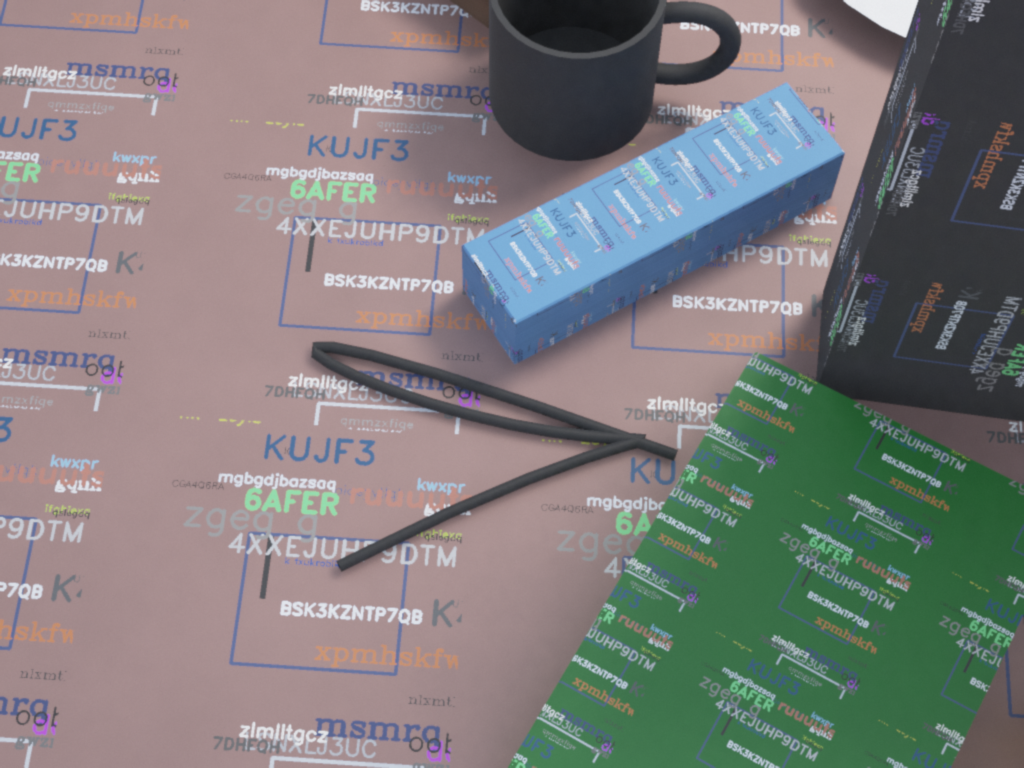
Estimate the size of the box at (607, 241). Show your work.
Actual size: about 17.6 cm
Endpoints: (478, 310), (824, 128)
Apparent size = sqrt((824 - 478)^2 + (310 - 128)^2) = 391 px
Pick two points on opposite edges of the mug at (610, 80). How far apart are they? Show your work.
Actual size: about 10.2 cm
Endpoints: (489, 80), (706, 80)
Apparent size = 706 - 489 = 217 px
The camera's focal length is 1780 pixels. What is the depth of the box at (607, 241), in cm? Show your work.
Distance from the camera = focal length * actual size / apparent size = 1780 * 17.6 / 391 = 80.1 cm
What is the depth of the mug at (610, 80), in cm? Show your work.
Distance from the camera = focal length * actual size / apparent size = 1780 * 10.2 / 217 = 83.7 cm
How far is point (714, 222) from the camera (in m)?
0.780
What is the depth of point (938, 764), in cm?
67.5
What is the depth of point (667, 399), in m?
0.780
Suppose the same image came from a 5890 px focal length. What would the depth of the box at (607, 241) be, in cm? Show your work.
Distance from the camera = focal length * actual size / apparent size = 5890 * 17.6 / 391 = 265.1 cm
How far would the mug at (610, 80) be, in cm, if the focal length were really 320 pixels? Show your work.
Distance from the camera = focal length * actual size / apparent size = 320 * 10.2 / 217 = 15.0 cm
